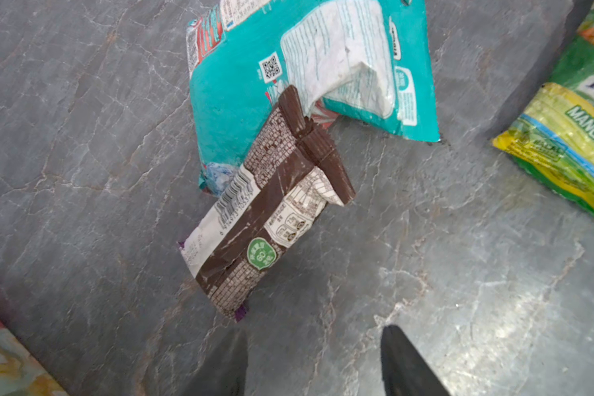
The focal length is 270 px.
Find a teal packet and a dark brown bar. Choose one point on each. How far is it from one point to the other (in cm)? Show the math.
Teal packet: at (306, 72), depth ≈ 13.3 cm
Dark brown bar: at (265, 212), depth ≈ 13.1 cm
Difference in the image plane ≈ 6.8 cm
Depth difference = 13.3 - 13.1 = 0.2 cm
Distance = √(difference in the image plane² + depth difference²) = √(6.8² + 0.2²) = 6.8 cm
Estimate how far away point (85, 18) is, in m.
0.244
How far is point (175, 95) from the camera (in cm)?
21.0
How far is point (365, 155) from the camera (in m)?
0.171
